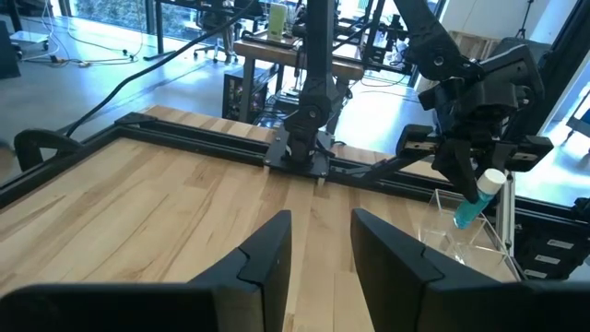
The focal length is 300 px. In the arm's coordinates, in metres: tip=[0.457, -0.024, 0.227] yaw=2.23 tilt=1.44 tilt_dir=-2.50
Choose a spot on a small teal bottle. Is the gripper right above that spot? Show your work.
Small teal bottle: pixel (492, 179)
Where the gripper would land: below the picture
Gap right in the picture ≈ 0.227 m
Gap up in the picture ≈ 0.210 m
Picture right, in the arm's axes = (cos(yaw), sin(yaw)) = (cos(2.23), sin(2.23)) = (-0.612, 0.790)
Picture up, in the arm's axes = (-sin(yaw), cos(yaw)) = (-0.790, -0.612)
Move = gap right · picture right + gap up · picture up = 0.227 · (-0.612, 0.790) + 0.210 · (-0.790, -0.612) = (-0.305, 0.051) m
New position = tip + move = (0.457, -0.024) + (-0.305, 0.051) = (0.152, 0.027) m
Distance to move = √((-0.305)² + 0.051²) = 0.309 m
Lined up (within 0.02 m)? 0.309 ≥ 0.02, so no
